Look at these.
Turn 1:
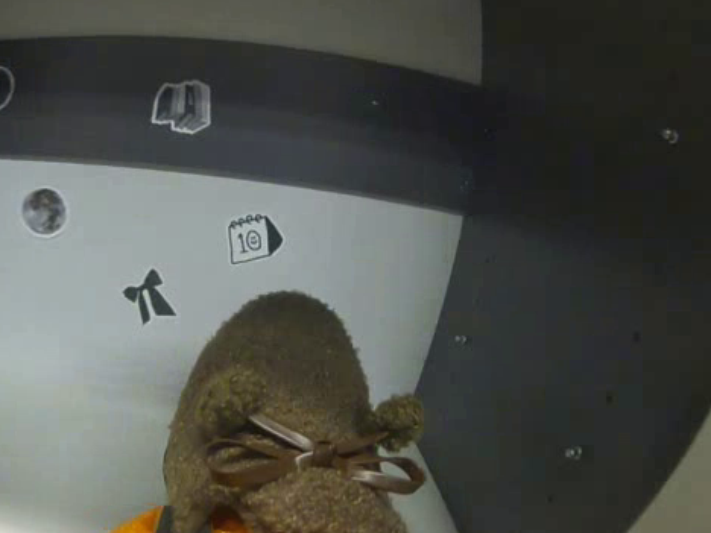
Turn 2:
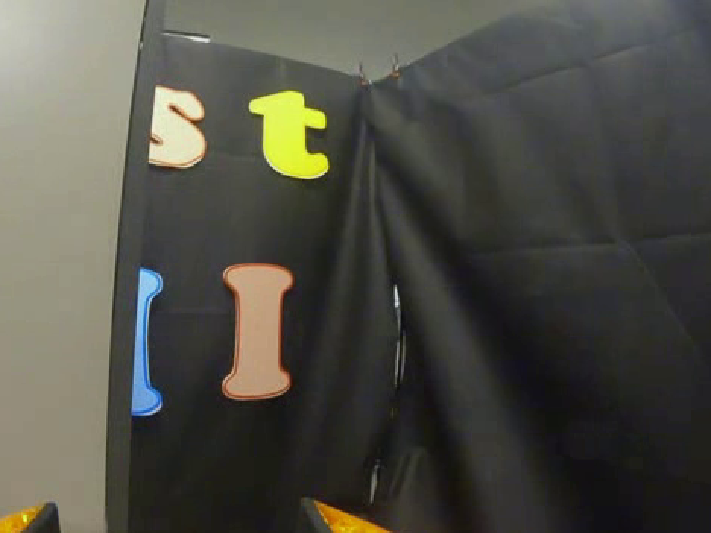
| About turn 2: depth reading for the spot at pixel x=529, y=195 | 35.6 in. |
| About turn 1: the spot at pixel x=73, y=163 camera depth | 12.8 in. |
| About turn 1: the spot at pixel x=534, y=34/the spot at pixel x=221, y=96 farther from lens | The spot at pixel x=221, y=96. |
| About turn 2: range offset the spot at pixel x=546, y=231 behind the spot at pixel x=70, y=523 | 24.6 in. |
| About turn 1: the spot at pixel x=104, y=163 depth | 13.0 in. |
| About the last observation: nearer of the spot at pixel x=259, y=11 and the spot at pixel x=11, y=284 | The spot at pixel x=11, y=284. |
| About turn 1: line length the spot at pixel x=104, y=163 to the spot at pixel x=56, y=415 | 8.9 in. |
